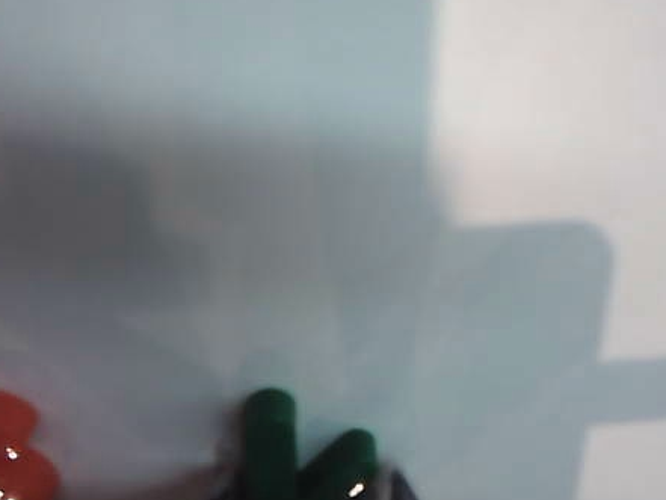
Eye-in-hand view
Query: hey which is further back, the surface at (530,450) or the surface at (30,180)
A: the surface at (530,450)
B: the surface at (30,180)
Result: A: the surface at (530,450)
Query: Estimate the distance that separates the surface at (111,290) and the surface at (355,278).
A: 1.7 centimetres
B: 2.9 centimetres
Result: B: 2.9 centimetres
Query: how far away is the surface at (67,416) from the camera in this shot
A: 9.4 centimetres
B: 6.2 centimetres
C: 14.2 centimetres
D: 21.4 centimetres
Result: A: 9.4 centimetres
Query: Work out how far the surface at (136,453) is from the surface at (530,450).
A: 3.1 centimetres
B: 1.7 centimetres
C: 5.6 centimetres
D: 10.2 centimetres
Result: C: 5.6 centimetres
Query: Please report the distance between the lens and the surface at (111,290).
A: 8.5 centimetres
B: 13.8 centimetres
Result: A: 8.5 centimetres
